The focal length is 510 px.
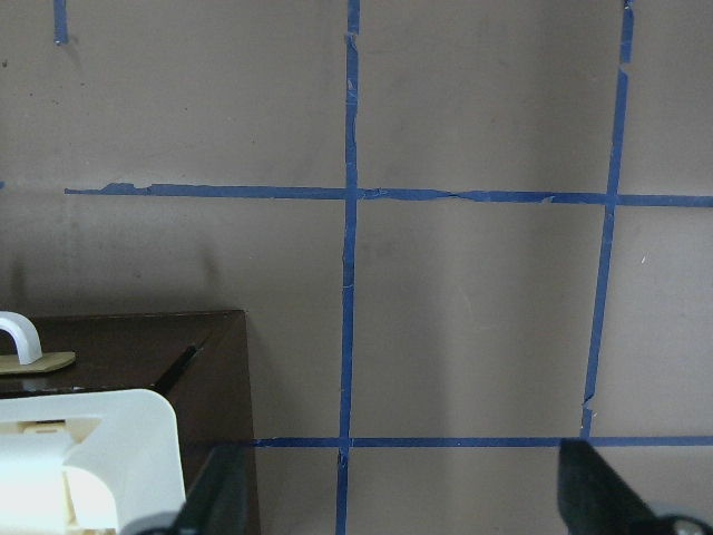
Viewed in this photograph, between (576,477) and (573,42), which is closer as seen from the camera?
(576,477)

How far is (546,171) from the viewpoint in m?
0.47

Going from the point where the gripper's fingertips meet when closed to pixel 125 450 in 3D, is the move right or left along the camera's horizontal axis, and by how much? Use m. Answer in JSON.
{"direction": "left", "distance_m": 0.111}

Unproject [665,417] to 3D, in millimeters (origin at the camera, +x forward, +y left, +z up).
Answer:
(513, -302, -153)

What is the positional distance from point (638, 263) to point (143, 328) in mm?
446

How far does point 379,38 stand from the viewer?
1.439ft

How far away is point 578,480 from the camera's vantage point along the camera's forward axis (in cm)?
13.2

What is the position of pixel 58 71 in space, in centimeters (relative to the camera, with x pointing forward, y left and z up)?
(43.1, 25.6, 16.2)

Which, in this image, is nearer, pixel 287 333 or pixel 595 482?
pixel 595 482

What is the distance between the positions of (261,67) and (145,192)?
14.8 centimetres

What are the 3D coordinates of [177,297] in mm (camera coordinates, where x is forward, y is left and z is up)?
(469, 169, -30)

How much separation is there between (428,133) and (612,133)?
166mm

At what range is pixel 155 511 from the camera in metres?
0.23

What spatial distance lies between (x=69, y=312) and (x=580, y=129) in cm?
48.9

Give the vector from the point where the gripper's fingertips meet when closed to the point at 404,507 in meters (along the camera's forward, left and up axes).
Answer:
(0.357, -0.031, -0.184)

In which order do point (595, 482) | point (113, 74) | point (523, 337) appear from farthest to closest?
point (523, 337) > point (113, 74) > point (595, 482)

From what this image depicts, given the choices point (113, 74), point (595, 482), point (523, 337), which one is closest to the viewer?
point (595, 482)

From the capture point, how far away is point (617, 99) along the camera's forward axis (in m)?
0.46

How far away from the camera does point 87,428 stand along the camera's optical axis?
0.23 m

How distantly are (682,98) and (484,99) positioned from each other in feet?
0.59

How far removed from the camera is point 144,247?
460 mm

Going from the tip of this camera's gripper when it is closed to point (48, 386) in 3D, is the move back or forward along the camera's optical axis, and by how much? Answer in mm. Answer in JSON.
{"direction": "forward", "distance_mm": 133}

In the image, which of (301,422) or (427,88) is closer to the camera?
(427,88)

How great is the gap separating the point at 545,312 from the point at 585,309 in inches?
1.53

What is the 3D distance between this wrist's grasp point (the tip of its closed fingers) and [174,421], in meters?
0.15

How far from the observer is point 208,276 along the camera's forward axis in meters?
0.47

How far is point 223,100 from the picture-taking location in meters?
0.44
